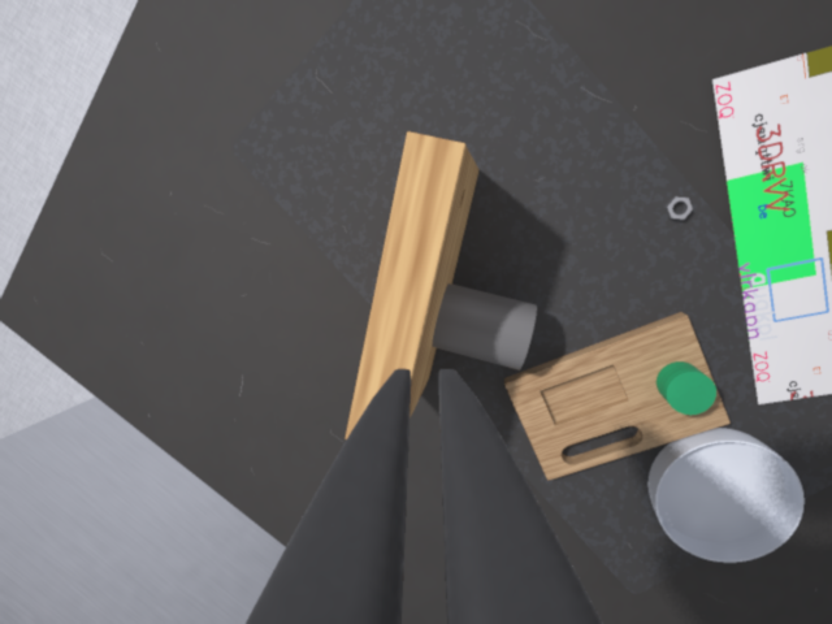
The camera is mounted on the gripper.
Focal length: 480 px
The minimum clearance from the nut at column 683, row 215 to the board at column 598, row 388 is 2.4 inches.
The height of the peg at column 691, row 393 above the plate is 0.8 inches.
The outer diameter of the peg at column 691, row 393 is 1.1 inches.
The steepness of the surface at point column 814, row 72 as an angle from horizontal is 0 degrees.
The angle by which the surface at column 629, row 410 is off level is 1 degree.
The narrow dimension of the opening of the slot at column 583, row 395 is 1.1 inches.
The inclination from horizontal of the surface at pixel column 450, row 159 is 0 degrees.
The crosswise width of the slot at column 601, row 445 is 0.6 inches.
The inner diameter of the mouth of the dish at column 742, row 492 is 3.4 inches.
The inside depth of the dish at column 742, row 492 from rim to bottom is 0.7 inches.
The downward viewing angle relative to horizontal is 75 degrees.
